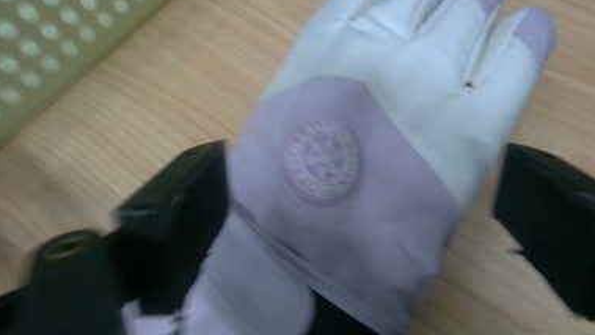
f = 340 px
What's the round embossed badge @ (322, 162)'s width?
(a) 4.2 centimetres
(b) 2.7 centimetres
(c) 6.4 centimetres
b
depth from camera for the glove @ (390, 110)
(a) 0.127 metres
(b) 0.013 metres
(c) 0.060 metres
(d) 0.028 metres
a
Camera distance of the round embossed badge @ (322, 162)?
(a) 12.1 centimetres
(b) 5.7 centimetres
a
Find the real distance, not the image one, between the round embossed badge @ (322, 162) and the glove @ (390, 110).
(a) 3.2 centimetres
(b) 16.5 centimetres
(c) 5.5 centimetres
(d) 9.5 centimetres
a
